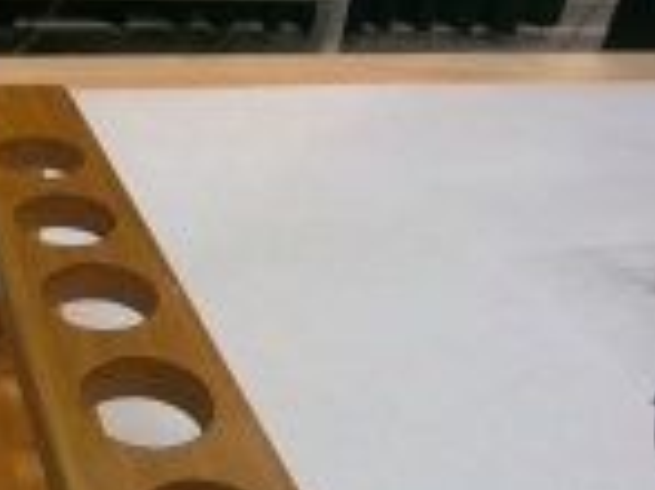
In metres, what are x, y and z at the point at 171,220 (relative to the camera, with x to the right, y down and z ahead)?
(-0.062, -0.010, 0.382)

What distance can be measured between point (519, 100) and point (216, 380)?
1.459 ft

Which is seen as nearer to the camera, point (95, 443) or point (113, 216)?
point (95, 443)

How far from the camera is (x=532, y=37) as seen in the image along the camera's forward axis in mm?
2832

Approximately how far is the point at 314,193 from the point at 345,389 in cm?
13.3

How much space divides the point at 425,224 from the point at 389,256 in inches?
1.39

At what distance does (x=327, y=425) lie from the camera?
0.298 metres

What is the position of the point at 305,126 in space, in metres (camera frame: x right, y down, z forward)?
(-0.013, -0.059, 0.490)

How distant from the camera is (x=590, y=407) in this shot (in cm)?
33.7

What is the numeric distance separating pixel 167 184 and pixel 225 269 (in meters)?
0.066

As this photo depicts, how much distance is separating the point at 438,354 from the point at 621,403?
0.191ft

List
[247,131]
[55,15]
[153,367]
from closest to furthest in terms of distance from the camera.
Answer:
[153,367] → [247,131] → [55,15]

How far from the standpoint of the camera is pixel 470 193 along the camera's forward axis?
0.459 metres

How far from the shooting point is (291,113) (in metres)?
0.502

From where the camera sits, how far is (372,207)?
428 mm

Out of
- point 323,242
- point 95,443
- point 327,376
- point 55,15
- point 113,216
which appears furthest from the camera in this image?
point 55,15

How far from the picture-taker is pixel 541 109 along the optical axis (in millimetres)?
572

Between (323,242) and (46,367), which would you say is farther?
(323,242)

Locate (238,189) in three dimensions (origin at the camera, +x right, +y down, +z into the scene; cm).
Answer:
(-3.9, -2.4, 41.6)

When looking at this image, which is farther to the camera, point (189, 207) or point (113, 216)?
point (189, 207)

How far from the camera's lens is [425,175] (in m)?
0.466

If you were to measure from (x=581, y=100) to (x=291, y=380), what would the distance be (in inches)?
13.73

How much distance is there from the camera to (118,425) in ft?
0.899
